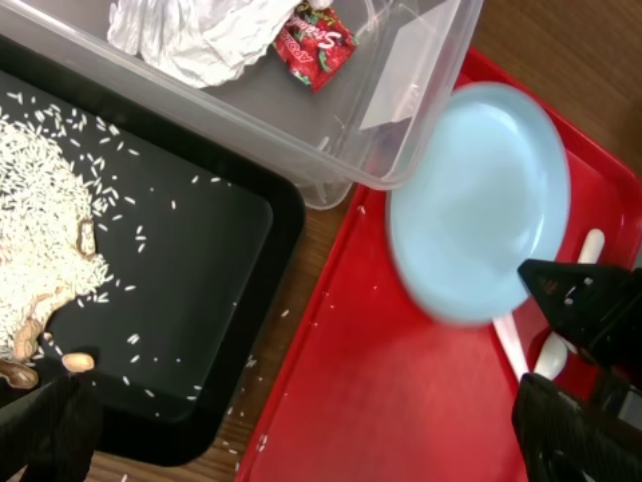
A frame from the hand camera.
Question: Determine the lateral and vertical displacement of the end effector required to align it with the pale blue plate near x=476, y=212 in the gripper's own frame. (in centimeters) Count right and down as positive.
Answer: 14.3, 6.6

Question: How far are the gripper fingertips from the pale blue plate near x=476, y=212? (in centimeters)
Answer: 31.3

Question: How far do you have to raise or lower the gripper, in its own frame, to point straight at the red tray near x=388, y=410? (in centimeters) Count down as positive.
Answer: 20.1

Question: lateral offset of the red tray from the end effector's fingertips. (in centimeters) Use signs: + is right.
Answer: 6.5

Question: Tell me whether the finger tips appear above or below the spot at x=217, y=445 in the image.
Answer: above

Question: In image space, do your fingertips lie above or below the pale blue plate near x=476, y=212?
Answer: below

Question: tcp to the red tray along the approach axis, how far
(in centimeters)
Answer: 18.2

